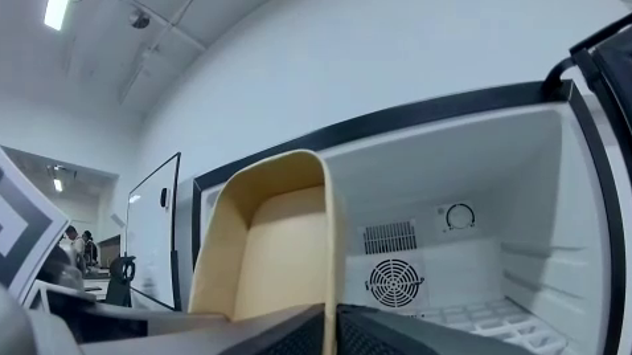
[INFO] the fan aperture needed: 8.5 centimetres
